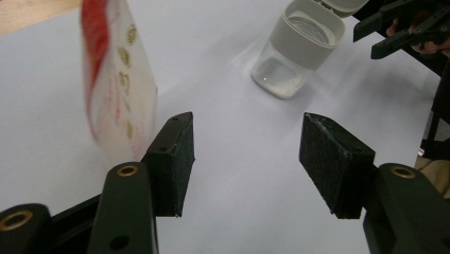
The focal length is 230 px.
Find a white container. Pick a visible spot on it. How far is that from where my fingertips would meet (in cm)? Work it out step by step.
Where the fingertips would meet: at (245, 131), depth ~ 11.2 cm
White container: at (307, 24), depth ~ 29.5 cm
Ahead = object depth - fingertip depth = 29.5 - 11.2 = 18.3 cm
Right of the fingertips ~ 9.6 cm
Down from the fingertips ~ -13.4 cm
Distance = sqrt(ahead**2 + right**2 + down**2) = sqrt(18.3**2 + 9.6**2 + (-13.4)**2) = 24.6 cm
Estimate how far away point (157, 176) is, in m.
0.075
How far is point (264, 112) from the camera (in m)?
0.312
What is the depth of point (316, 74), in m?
0.374
